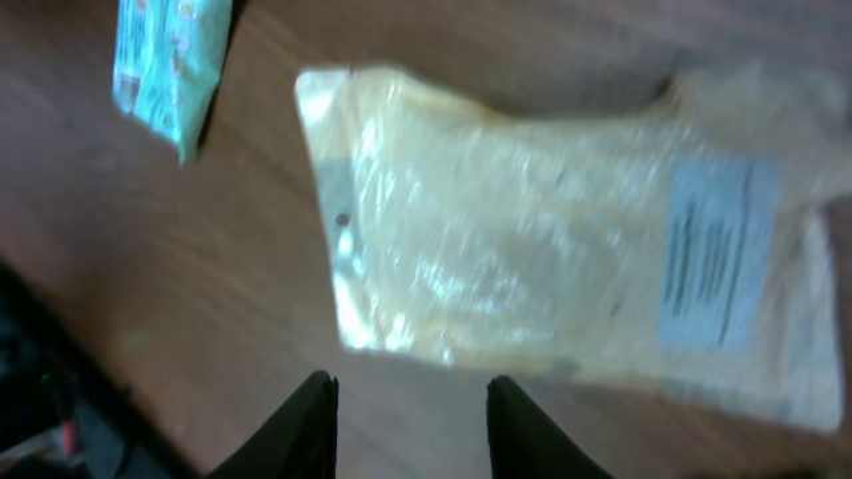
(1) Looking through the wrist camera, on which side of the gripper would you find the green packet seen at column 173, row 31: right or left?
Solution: Left.
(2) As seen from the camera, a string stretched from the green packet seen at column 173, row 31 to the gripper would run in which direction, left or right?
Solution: Right.
